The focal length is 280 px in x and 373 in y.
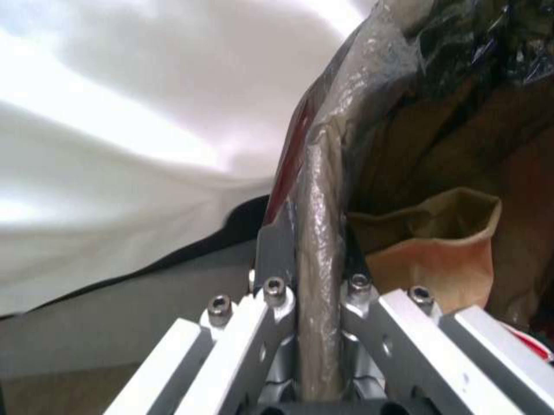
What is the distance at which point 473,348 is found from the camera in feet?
0.26

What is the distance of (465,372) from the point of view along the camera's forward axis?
67mm

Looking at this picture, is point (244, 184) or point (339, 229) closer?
point (339, 229)

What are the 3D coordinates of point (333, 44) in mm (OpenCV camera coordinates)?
(43, -93, 209)

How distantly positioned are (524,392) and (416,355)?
24mm

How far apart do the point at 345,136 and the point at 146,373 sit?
0.300ft

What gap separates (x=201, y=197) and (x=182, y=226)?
3.7 centimetres

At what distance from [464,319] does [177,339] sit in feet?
0.28

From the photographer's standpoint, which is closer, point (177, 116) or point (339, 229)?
point (339, 229)

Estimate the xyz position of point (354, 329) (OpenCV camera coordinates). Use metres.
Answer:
(0.028, 0.032, 0.099)

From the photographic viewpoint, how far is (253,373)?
0.269ft

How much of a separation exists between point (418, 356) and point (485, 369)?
0.02 m

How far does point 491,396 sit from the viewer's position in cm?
6.2

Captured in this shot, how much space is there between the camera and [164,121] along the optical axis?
0.20 metres

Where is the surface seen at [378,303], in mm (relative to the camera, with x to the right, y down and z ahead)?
(32, 22, 88)

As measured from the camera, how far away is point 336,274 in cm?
10.1

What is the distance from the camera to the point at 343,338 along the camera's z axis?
0.10 meters

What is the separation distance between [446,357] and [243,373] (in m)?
0.05

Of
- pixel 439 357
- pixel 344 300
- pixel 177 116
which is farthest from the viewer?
pixel 177 116

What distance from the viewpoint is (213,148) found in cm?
22.2

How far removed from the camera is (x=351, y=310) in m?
0.10

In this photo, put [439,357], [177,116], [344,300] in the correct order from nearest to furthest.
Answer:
[439,357], [344,300], [177,116]
